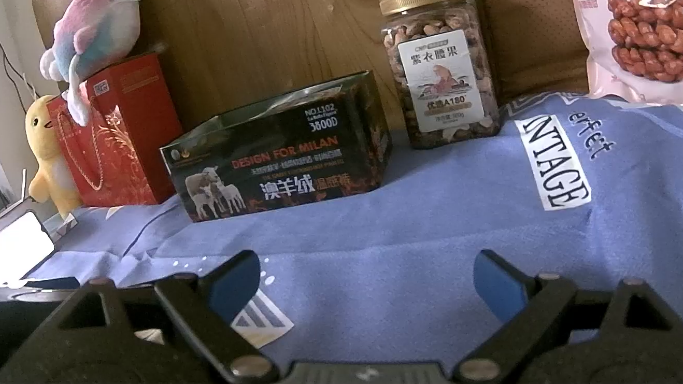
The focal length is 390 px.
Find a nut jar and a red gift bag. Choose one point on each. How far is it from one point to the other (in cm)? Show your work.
Nut jar: at (437, 54), depth ≈ 33.3 cm
Red gift bag: at (114, 159), depth ≈ 44.9 cm
Difference in the image plane ≈ 41.7 cm
Depth difference = 44.9 - 33.3 = 11.6 cm
Total distance = √(difference in the image plane² + depth difference²) = √(41.7² + 11.6²) = 43.3 cm
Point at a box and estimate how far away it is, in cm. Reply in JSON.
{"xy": [313, 143], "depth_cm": 30.4}
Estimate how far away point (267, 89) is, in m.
0.50
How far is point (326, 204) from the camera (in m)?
0.31
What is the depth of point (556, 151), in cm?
26.0
